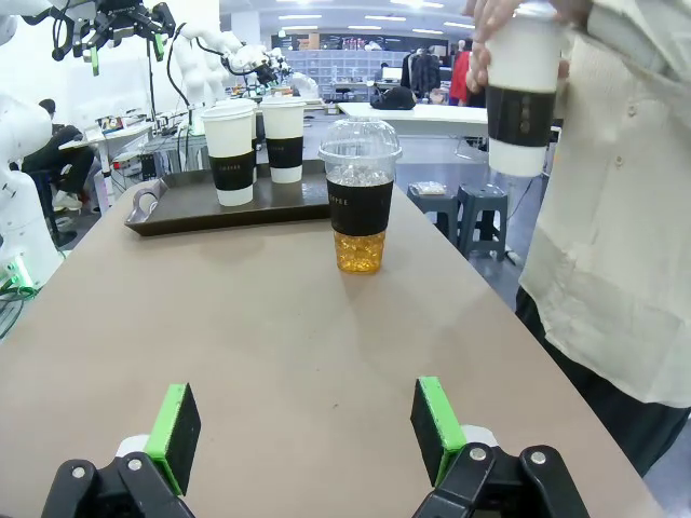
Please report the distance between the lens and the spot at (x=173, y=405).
The spot at (x=173, y=405) is at a depth of 0.106 m.

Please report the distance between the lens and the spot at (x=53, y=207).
The spot at (x=53, y=207) is at a depth of 2.613 m.

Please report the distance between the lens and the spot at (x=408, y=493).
The spot at (x=408, y=493) is at a depth of 0.222 m.

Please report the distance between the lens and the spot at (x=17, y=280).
The spot at (x=17, y=280) is at a depth of 0.642 m.

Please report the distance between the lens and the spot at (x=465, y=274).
The spot at (x=465, y=274) is at a depth of 0.467 m.

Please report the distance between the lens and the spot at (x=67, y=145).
The spot at (x=67, y=145) is at a depth of 2.008 m.

